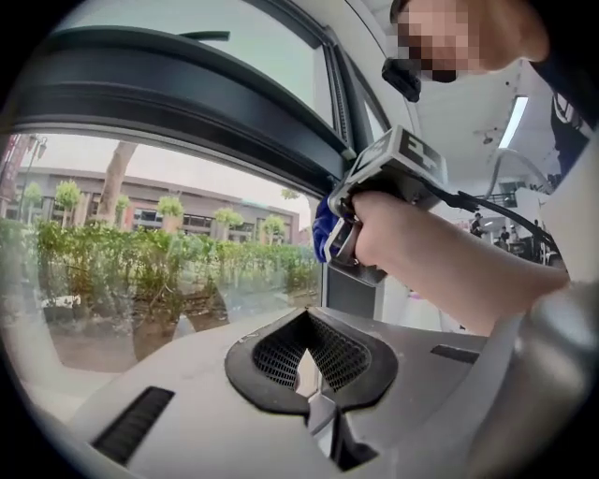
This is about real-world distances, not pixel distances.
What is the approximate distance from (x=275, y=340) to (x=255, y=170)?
246 mm

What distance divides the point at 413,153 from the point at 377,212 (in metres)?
0.063

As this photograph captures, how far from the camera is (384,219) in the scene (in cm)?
11.9

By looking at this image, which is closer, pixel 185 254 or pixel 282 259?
pixel 185 254

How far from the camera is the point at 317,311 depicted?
0.324 ft

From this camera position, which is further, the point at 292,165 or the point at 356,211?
the point at 292,165

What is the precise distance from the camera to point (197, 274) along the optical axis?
182 mm

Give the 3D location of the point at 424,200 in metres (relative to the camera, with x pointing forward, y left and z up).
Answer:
(0.108, -0.114, 0.034)

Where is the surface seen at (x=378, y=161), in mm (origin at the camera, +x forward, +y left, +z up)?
(102, -63, 63)

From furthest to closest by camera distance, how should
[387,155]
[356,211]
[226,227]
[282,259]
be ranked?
1. [282,259]
2. [226,227]
3. [356,211]
4. [387,155]

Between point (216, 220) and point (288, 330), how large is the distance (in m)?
0.197

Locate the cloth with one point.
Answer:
(323, 230)

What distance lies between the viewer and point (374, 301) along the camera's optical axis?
268 mm

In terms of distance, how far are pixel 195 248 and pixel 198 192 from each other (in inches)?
3.36

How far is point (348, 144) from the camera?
27.4cm

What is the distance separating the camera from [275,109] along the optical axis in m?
0.159

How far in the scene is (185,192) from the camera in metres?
0.168

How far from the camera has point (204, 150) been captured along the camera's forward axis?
0.161 m
